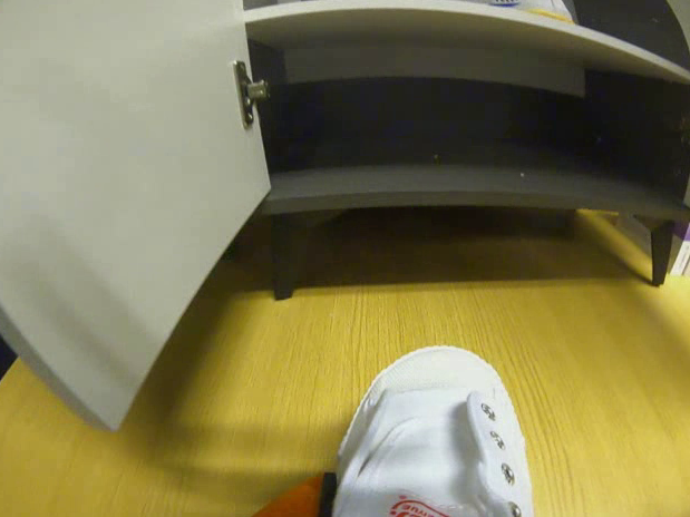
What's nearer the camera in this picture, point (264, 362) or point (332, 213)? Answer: Point (264, 362)
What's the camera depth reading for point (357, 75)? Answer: 481 mm
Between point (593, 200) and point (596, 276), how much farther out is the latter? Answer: 83 mm
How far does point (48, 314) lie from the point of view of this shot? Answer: 74 mm
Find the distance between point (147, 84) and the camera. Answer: 122 mm
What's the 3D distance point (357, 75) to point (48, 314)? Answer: 538 mm
